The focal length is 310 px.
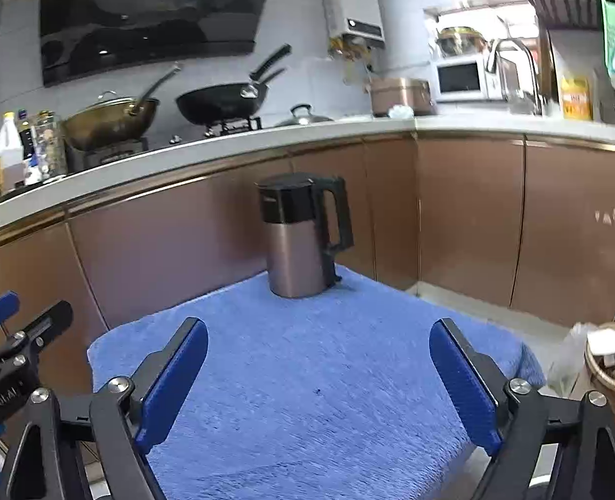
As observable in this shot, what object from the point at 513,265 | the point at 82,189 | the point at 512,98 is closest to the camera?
the point at 82,189

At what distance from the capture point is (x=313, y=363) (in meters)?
0.446

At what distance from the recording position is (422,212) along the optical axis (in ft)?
3.925

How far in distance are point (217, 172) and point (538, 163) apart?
3.118 ft

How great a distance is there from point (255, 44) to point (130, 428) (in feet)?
4.581

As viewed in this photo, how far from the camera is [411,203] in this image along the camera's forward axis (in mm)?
1158

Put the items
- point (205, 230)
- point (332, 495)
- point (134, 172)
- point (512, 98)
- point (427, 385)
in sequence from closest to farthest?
point (332, 495) → point (427, 385) → point (134, 172) → point (205, 230) → point (512, 98)

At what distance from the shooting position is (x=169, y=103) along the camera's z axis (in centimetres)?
102.3

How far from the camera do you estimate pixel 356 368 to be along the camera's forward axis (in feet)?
1.387

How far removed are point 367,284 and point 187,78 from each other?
1.053 m

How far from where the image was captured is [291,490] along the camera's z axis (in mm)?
249

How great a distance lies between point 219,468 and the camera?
280 millimetres

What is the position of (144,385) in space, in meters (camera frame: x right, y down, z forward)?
(-0.048, 0.040, 0.075)

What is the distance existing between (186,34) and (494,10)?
5.079ft

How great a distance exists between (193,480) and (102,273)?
0.461m

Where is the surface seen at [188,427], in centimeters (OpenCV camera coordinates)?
(-16.0, 23.8, 33.9)

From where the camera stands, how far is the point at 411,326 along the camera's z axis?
1.606 ft

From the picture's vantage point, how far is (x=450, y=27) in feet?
3.870

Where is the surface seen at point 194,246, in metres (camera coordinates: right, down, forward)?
(-0.255, -0.008, 0.665)

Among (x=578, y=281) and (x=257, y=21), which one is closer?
(x=578, y=281)

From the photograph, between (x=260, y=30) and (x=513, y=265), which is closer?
(x=513, y=265)

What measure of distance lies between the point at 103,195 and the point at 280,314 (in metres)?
0.430

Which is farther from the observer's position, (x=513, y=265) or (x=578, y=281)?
(x=513, y=265)
